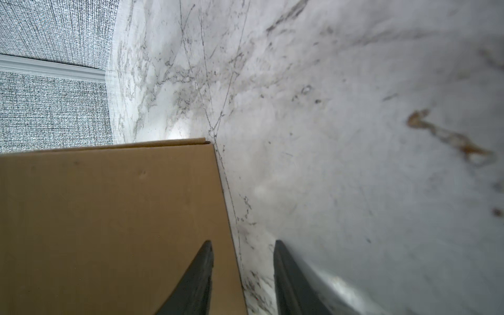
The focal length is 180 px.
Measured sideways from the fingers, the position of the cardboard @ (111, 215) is 71 mm to the left.
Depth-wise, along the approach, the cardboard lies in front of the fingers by 5 mm.
